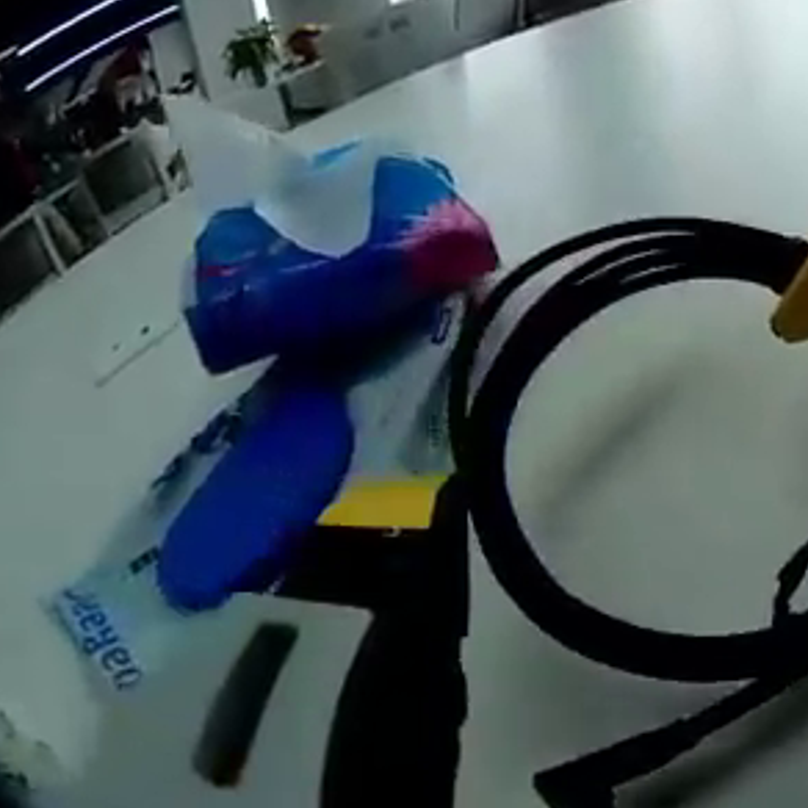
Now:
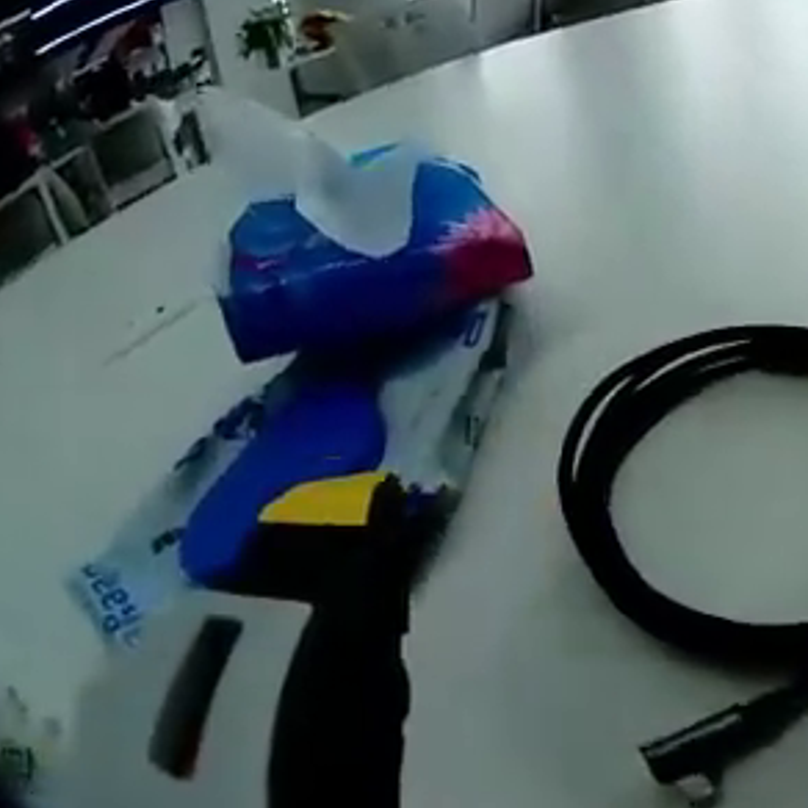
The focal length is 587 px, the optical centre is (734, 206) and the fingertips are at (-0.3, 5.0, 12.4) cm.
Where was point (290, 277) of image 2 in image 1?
[253, 283]
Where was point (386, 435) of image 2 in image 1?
[353, 439]
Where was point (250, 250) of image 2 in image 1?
[215, 259]
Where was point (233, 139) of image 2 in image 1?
[197, 149]
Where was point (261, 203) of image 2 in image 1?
[225, 211]
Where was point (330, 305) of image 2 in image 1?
[293, 309]
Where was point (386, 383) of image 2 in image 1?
[354, 385]
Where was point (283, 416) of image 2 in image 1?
[258, 427]
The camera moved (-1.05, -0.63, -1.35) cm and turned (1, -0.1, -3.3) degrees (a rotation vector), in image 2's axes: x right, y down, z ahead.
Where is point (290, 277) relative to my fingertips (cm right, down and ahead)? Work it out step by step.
Same point in image 1: (253, 283)
Lens distortion: too large to triangulate
Depth by eye ≈ 17.9 cm
Right of the camera ≈ -17.3 cm
Down from the camera ≈ 2.8 cm
Offset = (right, down, depth) - fingertips = (-17.3, 2.8, 17.9) - (-0.3, 5.0, 12.4) = (-17.0, -2.2, 5.5) cm
Between the fingers? no
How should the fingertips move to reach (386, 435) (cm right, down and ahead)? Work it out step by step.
Same point in image 1: (353, 439)
Lens distortion: too large to triangulate
Depth by eye ≈ 17.0 cm
Right of the camera ≈ -12.4 cm
Down from the camera ≈ 8.2 cm
Offset = (right, down, depth) - fingertips = (-12.4, 8.2, 17.0) - (-0.3, 5.0, 12.4) = (-12.1, 3.2, 4.6) cm
Between the fingers? no
